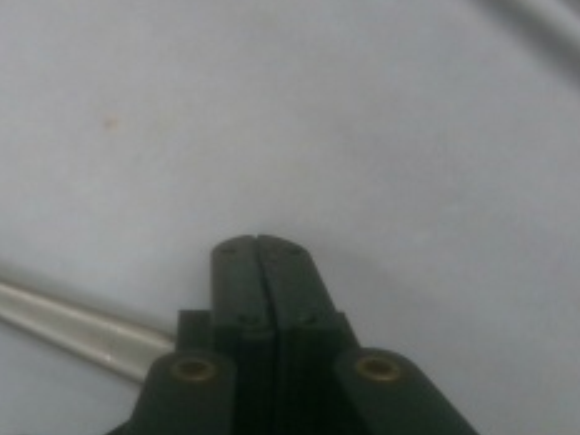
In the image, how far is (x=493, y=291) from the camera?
12.2 cm

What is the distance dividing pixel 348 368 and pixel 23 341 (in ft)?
0.234

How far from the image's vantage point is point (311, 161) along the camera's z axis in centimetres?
12.1

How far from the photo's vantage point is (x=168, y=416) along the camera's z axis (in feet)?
0.196

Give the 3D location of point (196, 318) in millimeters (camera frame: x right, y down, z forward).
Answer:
(-15, 16, 82)

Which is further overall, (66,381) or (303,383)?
(66,381)

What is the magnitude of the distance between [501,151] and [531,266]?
0.026 metres

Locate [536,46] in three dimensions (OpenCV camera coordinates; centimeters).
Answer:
(5.4, -3.8, 13.3)

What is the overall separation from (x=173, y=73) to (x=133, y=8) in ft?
0.060

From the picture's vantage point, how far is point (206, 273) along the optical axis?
0.372ft

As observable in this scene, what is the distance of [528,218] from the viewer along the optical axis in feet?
0.411

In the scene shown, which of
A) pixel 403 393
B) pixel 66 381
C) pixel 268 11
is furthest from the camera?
pixel 268 11

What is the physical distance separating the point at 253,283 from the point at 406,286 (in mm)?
45

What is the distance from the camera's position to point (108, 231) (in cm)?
11.2

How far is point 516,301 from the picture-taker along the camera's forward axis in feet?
0.400

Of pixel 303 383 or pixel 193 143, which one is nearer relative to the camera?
pixel 303 383

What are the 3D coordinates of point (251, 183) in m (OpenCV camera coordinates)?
(-0.009, -0.007, 0.118)

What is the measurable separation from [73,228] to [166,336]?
0.030 m

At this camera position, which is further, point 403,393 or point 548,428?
point 548,428

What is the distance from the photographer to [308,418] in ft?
0.256

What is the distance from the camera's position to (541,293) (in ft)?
0.403

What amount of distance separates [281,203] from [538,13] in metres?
0.073

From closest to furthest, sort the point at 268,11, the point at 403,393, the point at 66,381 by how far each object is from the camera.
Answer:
the point at 403,393
the point at 66,381
the point at 268,11
